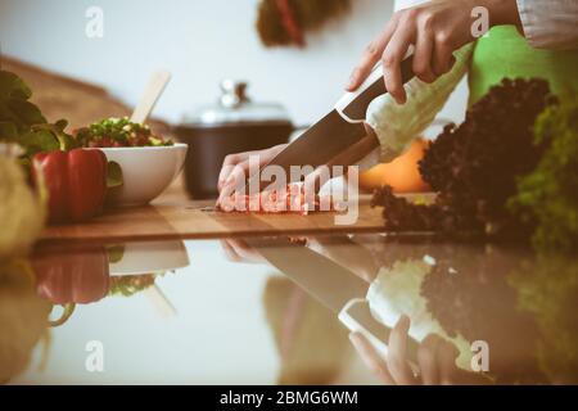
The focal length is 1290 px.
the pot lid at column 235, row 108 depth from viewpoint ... 9 feet
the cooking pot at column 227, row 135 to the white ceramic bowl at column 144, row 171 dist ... 2 feet
